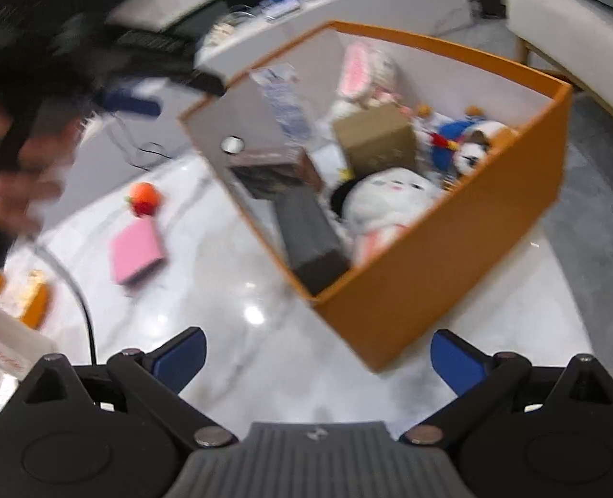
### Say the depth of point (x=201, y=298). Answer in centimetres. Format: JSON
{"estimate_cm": 35.4}

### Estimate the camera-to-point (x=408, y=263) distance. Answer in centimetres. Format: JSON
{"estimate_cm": 17.8}

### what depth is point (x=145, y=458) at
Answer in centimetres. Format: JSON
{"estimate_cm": 4.9}

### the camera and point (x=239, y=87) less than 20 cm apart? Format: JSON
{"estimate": false}

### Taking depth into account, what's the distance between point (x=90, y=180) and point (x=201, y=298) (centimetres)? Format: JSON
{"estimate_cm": 149.2}

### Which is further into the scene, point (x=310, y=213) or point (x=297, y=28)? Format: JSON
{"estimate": "point (x=297, y=28)"}

